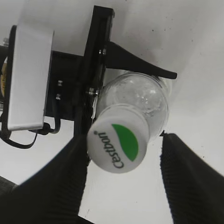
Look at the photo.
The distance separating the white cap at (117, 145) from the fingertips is 0.9 centimetres.
